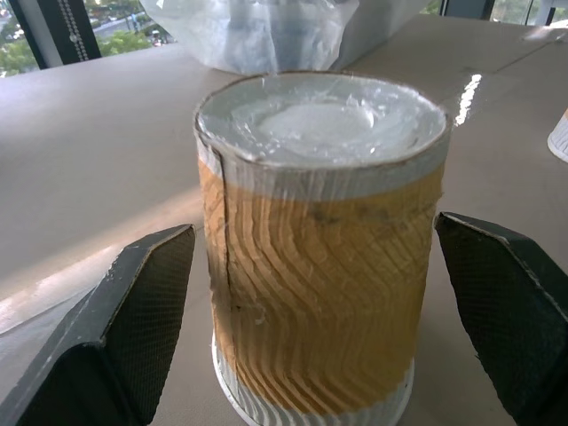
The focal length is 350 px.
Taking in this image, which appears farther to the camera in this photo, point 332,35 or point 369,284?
point 332,35

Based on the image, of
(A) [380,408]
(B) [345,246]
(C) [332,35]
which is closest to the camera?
(B) [345,246]

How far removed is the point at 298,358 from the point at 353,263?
2.7 cm

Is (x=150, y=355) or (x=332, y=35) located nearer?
(x=150, y=355)

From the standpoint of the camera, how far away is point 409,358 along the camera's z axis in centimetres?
9.4

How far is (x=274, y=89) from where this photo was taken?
0.09 m

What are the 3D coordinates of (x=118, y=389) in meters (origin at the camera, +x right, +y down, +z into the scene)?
(-0.029, 0.031, 0.060)

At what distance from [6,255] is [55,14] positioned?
0.51 meters

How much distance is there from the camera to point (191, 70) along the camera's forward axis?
404 millimetres

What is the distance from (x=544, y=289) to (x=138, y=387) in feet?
0.25

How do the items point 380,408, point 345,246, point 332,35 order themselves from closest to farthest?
1. point 345,246
2. point 380,408
3. point 332,35

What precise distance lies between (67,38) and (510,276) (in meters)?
0.66

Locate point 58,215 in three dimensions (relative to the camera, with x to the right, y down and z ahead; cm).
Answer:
(-12.4, 0.1, 18.9)

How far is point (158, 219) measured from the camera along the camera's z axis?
183 mm

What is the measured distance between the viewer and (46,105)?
0.34m

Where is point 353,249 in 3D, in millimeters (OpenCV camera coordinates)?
(13, 7, 65)

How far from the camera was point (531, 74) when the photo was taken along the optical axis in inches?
13.80

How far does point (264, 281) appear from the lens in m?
0.07

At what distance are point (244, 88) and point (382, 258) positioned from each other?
53 millimetres

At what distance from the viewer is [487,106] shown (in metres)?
0.29

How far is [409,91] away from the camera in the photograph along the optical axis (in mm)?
84

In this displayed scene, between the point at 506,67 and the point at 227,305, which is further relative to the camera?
the point at 506,67

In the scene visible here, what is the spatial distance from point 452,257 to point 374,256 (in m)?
0.04
